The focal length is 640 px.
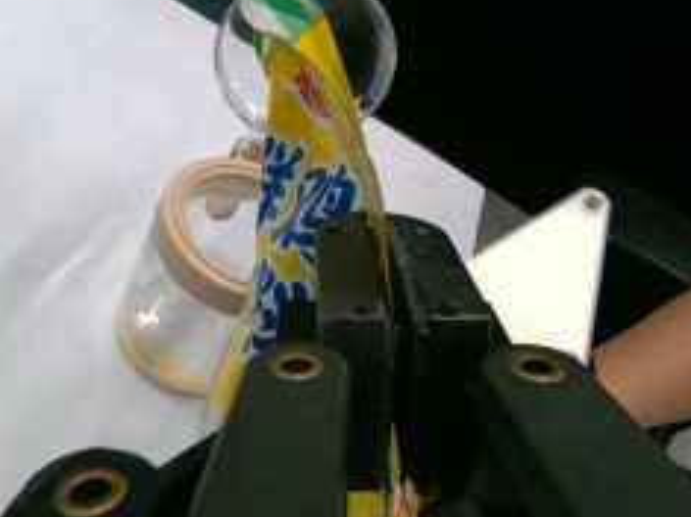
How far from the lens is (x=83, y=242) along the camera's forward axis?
1.122ft

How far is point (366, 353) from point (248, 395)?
19mm

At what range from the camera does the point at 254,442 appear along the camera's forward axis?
0.061 metres

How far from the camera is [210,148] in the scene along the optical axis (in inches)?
17.00

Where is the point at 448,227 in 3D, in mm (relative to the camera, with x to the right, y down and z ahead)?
(80, -24, 505)

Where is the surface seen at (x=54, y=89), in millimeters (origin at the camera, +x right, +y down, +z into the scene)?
(-187, -109, 396)

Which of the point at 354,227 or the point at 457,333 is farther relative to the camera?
the point at 354,227

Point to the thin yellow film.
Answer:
(313, 221)

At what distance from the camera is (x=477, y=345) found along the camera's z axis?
81mm

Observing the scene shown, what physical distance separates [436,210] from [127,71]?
25.3 centimetres

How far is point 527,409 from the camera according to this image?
0.218 ft

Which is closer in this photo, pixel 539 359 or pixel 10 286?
pixel 539 359

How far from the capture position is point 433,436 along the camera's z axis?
8.5 cm

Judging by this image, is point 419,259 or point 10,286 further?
point 10,286

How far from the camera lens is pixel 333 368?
0.073m

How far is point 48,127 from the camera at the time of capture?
1.230 feet

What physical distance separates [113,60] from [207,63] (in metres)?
0.074

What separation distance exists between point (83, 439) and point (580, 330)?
0.219 m
